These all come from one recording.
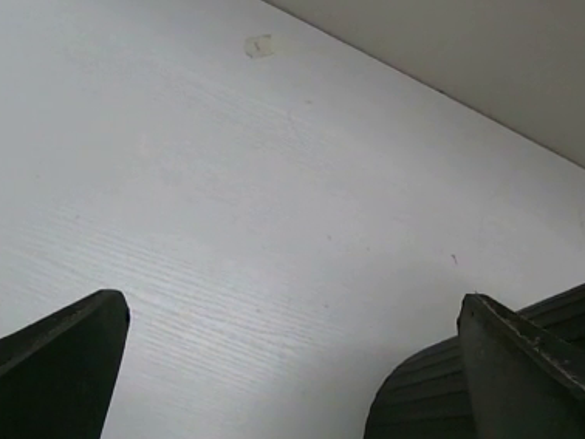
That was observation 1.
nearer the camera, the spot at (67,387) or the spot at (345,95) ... spot at (67,387)
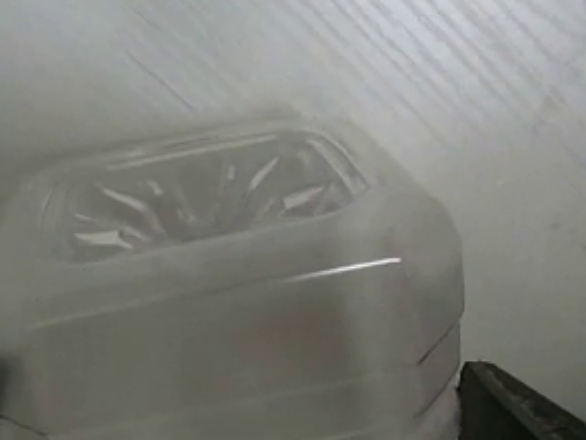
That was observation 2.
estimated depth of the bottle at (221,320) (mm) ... 124
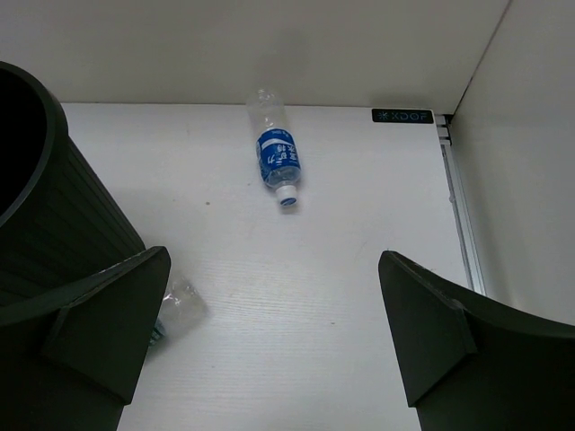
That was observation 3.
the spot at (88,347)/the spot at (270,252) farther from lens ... spot at (270,252)
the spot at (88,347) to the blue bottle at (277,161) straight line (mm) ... 457
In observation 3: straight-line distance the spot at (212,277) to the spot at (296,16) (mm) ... 403
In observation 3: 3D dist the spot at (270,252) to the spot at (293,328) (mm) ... 114
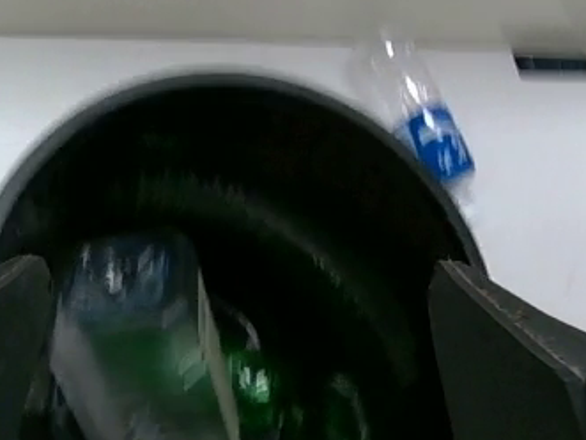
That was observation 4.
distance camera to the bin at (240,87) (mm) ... 373
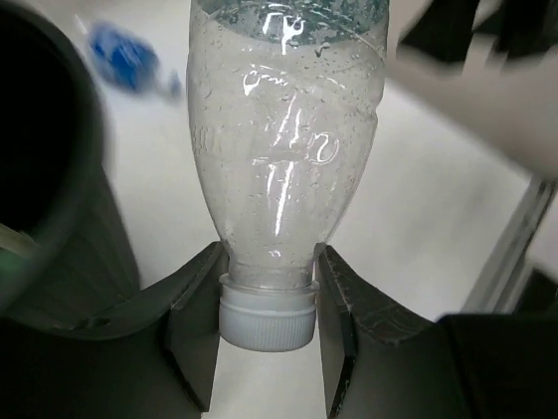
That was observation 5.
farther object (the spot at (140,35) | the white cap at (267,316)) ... spot at (140,35)
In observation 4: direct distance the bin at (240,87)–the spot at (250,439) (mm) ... 271
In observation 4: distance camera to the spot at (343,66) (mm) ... 723
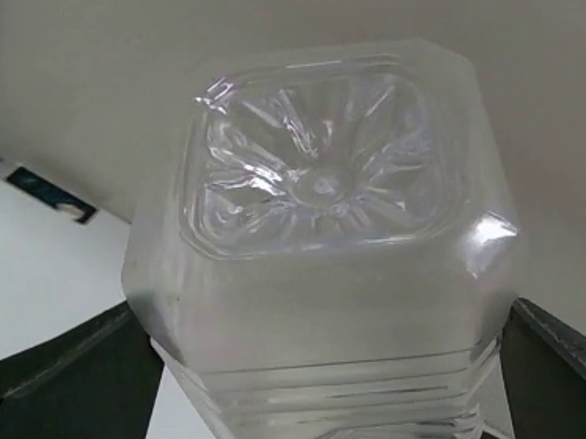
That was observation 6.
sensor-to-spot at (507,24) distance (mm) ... 491
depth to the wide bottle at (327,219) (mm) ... 120
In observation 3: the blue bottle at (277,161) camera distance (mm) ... 530
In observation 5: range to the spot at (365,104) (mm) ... 127
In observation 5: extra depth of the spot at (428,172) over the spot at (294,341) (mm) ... 420
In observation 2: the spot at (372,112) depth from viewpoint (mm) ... 206
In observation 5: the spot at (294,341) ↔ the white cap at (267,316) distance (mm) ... 12
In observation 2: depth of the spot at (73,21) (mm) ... 190
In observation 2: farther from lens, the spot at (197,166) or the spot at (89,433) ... spot at (197,166)
